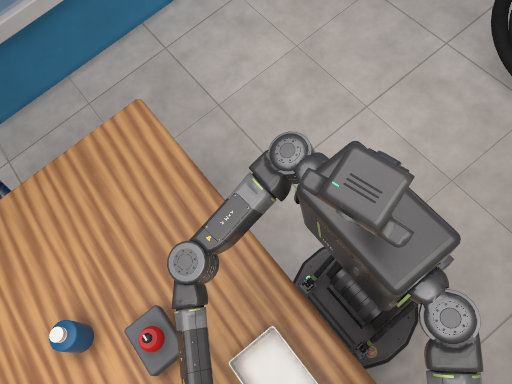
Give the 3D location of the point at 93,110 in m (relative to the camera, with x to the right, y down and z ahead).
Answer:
(-1.012, -0.507, 2.754)

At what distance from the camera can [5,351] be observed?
136.0cm

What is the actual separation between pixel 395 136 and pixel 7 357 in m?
1.96

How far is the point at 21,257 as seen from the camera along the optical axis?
1.48 m

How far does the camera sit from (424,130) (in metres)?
2.32

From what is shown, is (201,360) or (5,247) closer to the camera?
(201,360)

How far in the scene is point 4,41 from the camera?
248.4 centimetres

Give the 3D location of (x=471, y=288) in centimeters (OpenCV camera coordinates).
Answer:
(97.0, 43.5, 199.2)

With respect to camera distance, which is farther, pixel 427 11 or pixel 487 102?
pixel 427 11

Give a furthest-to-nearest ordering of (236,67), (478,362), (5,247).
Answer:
1. (236,67)
2. (5,247)
3. (478,362)

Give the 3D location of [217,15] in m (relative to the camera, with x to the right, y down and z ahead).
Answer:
(-0.250, -1.148, 2.878)

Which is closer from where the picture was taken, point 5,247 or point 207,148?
point 5,247

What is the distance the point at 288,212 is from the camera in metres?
2.28

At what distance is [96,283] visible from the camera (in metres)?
1.39

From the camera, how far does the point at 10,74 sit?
2645mm

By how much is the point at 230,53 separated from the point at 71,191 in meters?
1.55

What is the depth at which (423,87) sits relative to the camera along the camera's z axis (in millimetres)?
2421

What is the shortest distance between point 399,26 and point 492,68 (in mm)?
571

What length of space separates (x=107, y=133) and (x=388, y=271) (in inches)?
46.61

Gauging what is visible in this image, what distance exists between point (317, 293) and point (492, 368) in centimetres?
80.2

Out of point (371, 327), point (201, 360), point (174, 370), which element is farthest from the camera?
point (371, 327)

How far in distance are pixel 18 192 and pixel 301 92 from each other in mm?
1578

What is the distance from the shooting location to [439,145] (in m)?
2.28
